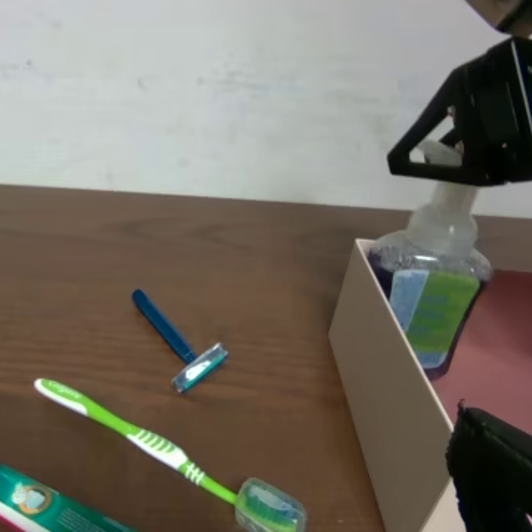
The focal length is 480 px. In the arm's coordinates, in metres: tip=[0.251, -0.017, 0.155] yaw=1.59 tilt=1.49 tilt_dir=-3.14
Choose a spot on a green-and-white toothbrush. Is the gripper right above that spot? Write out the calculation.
Green-and-white toothbrush: pixel (269, 510)
Where the gripper would land: below the image
Error right in the image ≈ 0.049 m
Error up in the image ≈ 0.079 m
Image right, in the arm's axes = (cos(yaw), sin(yaw)) = (cos(1.59), sin(1.59)) = (-0.019, 1.000)
Image up, in the arm's axes = (-sin(yaw), cos(yaw)) = (-1.000, -0.019)
Move = error right × image right + error up × image up = 0.049 × (-0.019, 1.000) + 0.079 × (-1.000, -0.019) = (-0.080, 0.047) m
Target = tip + move = (0.251, -0.017) + (-0.080, 0.047) = (0.171, 0.030) m
Distance to move = √((-0.080)² + 0.047²) = 0.093 m
Lined up (within 0.02 m)? 0.093 ≥ 0.02, so no
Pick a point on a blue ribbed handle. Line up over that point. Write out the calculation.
Blue ribbed handle: pixel (160, 322)
Where the gripper would land: below the image
Error right in the image ≈ -0.020 m
Error up in the image ≈ 0.236 m
Image right, in the arm's axes = (cos(yaw), sin(yaw)) = (cos(1.59), sin(1.59)) = (-0.019, 1.000)
Image up, in the arm's axes = (-sin(yaw), cos(yaw)) = (-1.000, -0.019)
Move = error right × image right + error up × image up = -0.020 × (-0.019, 1.000) + 0.236 × (-1.000, -0.019) = (-0.236, -0.024) m
Target = tip + move = (0.251, -0.017) + (-0.236, -0.024) = (0.015, -0.041) m
Distance to move = √((-0.236)² + (-0.024)²) = 0.237 m
Lined up before moving (within 0.02 m)? 0.237 ≥ 0.02, so no
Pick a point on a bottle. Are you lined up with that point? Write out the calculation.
Bottle: pixel (433, 271)
Where the gripper would land: below the image
Error right in the image ≈ 0.151 m
Error up in the image ≈ 0.196 m
Image right, in the arm's axes = (cos(yaw), sin(yaw)) = (cos(1.59), sin(1.59)) = (-0.019, 1.000)
Image up, in the arm's axes = (-sin(yaw), cos(yaw)) = (-1.000, -0.019)
Move = error right × image right + error up × image up = 0.151 × (-0.019, 1.000) + 0.196 × (-1.000, -0.019) = (-0.199, 0.147) m
Target = tip + move = (0.251, -0.017) + (-0.199, 0.147) = (0.052, 0.130) m
Distance to move = √((-0.199)² + 0.147²) = 0.247 m
Lined up (within 0.02 m)? 0.247 ≥ 0.02, so no
